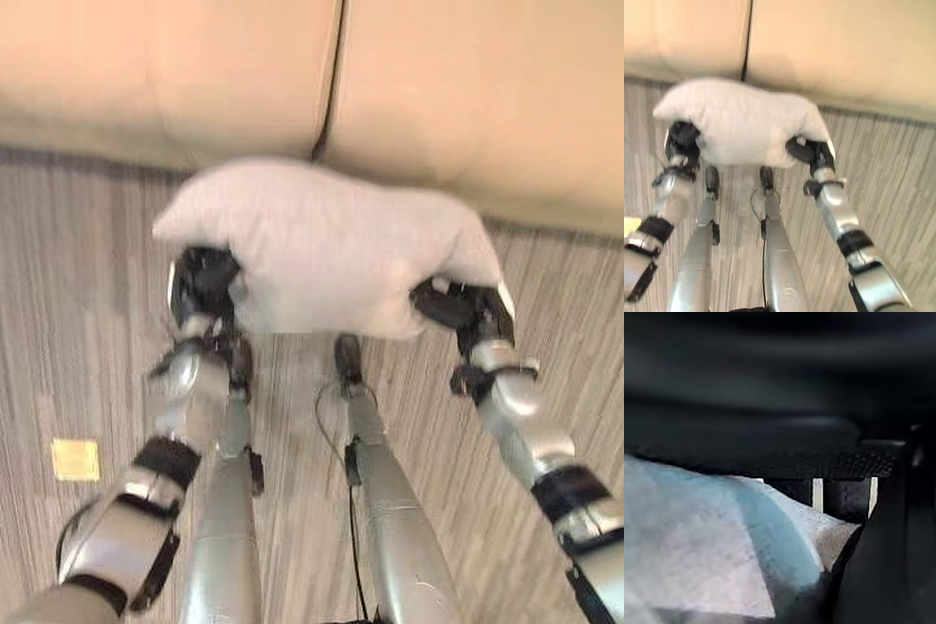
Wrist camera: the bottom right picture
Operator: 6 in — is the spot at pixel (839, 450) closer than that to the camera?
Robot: yes
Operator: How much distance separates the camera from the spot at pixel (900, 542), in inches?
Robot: 2.3 in
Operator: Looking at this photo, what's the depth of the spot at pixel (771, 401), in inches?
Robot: 2.4 in
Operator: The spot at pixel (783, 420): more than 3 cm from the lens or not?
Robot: yes
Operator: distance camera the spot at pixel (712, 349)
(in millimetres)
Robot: 54 mm
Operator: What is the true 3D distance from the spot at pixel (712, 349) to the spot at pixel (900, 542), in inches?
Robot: 1.6 in
